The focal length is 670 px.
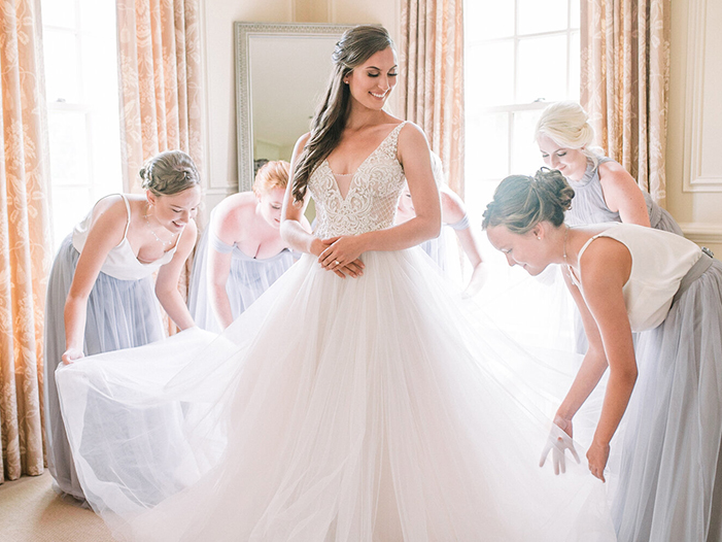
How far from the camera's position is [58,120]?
11.7ft

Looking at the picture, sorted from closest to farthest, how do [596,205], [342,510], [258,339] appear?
[342,510]
[258,339]
[596,205]

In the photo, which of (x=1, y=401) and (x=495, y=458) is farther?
(x=1, y=401)

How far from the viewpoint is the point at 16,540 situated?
8.31 ft

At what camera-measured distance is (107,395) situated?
7.61 feet

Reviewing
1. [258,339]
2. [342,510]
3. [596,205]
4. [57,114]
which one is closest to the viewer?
[342,510]

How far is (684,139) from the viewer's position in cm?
332

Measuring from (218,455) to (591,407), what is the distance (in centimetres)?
119

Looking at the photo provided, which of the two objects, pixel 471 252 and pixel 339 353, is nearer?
pixel 339 353

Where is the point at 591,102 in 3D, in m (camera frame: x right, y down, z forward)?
(1.19, -0.87, 3.44)

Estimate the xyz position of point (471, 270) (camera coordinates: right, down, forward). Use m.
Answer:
(0.64, 0.00, 3.86)

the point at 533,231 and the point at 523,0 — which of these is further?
the point at 523,0

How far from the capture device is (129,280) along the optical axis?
9.28 ft

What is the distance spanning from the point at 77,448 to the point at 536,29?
3316 millimetres

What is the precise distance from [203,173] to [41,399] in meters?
1.52

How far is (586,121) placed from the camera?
2.67 m

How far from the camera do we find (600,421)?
1.65 m

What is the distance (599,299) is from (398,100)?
2.79 metres

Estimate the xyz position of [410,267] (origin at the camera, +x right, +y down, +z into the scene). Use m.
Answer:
(0.15, -0.01, 2.04)

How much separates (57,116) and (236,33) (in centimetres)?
119

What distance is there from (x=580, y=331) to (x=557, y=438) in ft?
3.32

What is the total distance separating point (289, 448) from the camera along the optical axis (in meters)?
1.86

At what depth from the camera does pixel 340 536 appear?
1.70 metres
